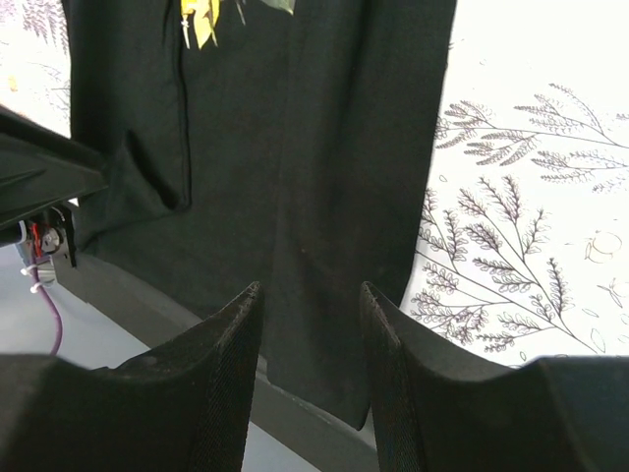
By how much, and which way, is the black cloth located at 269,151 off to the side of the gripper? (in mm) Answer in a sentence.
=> Centering the tool tip on the black cloth located at 269,151 calls for a sideways translation of 25 mm to the left.
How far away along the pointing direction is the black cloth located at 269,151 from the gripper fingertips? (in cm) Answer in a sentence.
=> Along the tool axis, the black cloth located at 269,151 sits beyond the tool tip by 10.1 cm.
